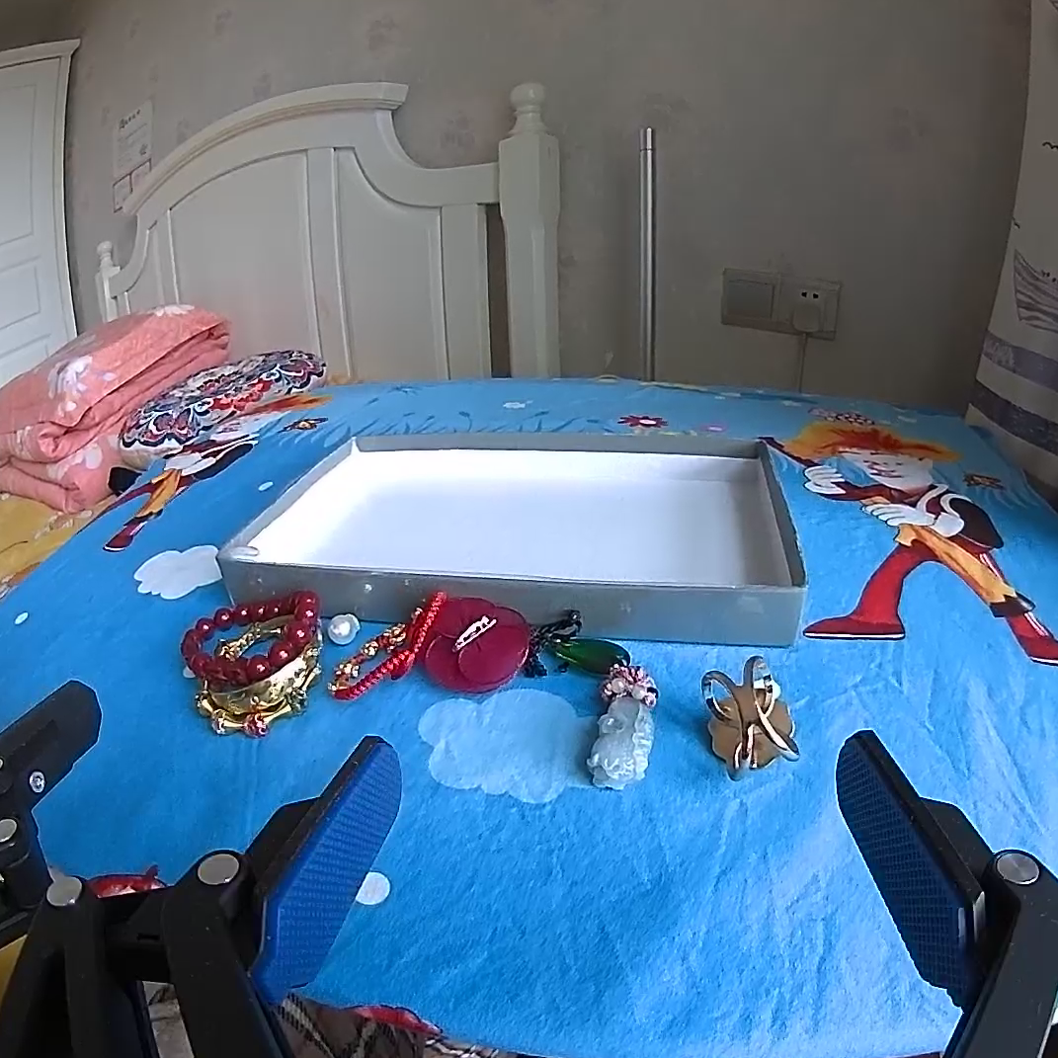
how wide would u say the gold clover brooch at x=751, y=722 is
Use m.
0.030 meters.
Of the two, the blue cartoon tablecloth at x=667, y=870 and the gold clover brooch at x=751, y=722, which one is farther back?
The gold clover brooch.
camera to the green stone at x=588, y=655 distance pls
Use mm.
254 millimeters.
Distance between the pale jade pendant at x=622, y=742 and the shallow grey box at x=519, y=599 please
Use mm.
83 millimeters.
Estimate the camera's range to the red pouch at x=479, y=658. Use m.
0.233 meters.
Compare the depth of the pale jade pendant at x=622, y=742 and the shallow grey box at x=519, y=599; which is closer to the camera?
The pale jade pendant.
